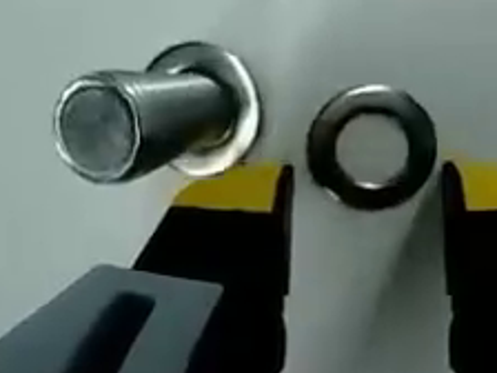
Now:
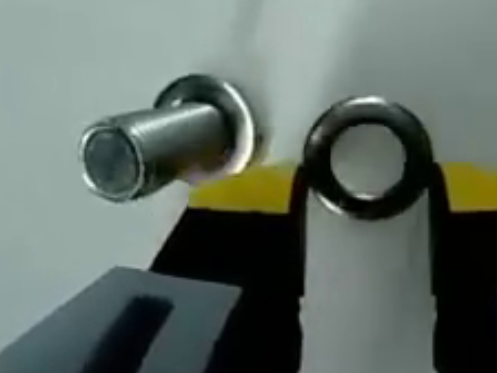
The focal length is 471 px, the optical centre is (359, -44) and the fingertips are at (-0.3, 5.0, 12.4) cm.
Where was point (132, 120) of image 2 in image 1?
[128, 78]
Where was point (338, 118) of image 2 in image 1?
[345, 106]
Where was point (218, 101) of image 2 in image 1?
[220, 75]
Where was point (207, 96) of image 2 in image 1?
[208, 68]
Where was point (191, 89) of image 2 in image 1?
[192, 59]
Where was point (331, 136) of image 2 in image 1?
[337, 124]
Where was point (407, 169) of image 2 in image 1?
[410, 161]
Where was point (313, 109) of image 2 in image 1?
[319, 95]
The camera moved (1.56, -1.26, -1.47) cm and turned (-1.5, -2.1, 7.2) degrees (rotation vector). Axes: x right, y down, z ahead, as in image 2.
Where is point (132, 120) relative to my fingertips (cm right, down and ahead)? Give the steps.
Same point in image 1: (128, 78)
Lens distortion: too large to triangulate
Estimated depth ≈ 9.3 cm
Right of the camera ≈ -5.1 cm
Down from the camera ≈ 3.7 cm
Offset = (right, down, depth) - fingertips = (-5.1, 3.7, 9.3) - (-0.3, 5.0, 12.4) = (-4.8, -1.3, -3.1) cm
Between the fingers? maybe
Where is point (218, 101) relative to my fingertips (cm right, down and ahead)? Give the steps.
Same point in image 1: (220, 75)
Lens distortion: too large to triangulate
Estimated depth ≈ 14.1 cm
Right of the camera ≈ -4.5 cm
Down from the camera ≈ 4.6 cm
Offset = (right, down, depth) - fingertips = (-4.5, 4.6, 14.1) - (-0.3, 5.0, 12.4) = (-4.2, -0.4, 1.7) cm
Between the fingers? no
